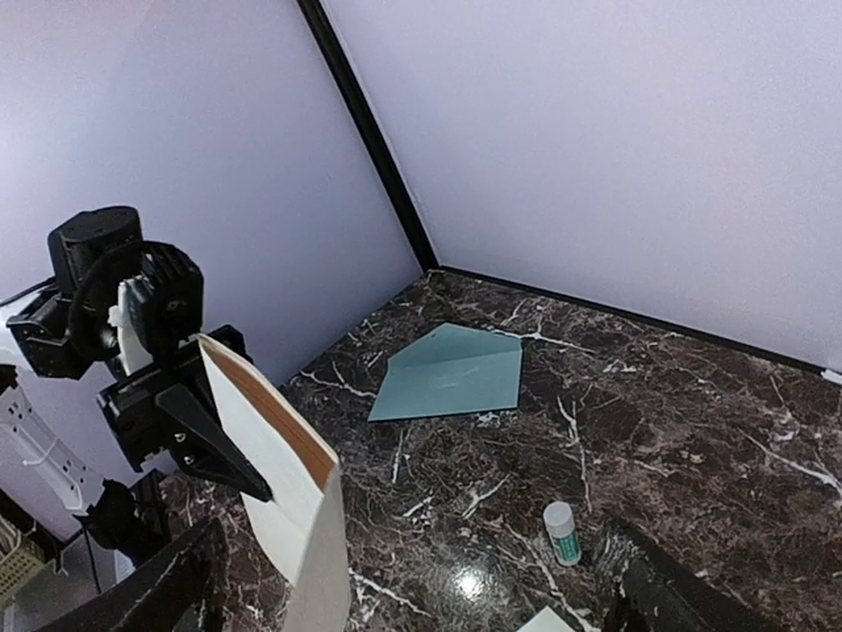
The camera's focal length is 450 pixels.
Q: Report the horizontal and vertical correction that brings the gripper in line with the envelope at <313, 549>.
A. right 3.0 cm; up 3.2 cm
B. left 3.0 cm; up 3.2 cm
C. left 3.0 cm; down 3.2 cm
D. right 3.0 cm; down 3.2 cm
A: C
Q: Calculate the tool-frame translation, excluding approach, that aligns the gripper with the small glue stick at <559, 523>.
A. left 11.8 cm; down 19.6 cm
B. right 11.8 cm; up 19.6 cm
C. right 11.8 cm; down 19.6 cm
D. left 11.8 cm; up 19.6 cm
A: C
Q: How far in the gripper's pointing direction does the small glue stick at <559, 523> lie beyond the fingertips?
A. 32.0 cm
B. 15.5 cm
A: B
